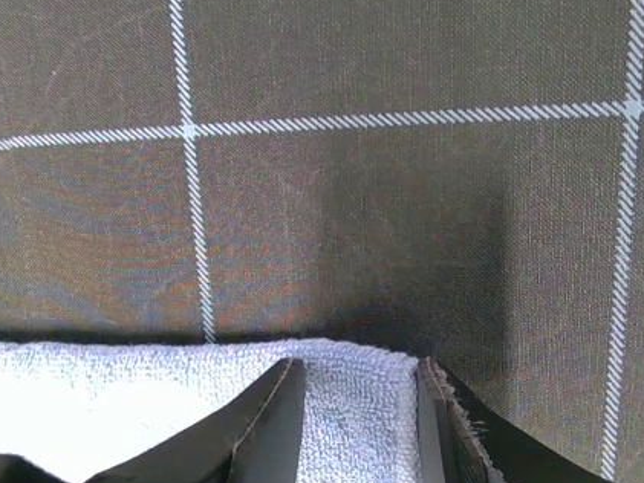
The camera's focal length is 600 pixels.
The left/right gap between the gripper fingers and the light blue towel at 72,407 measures 3.2 inches to the left.
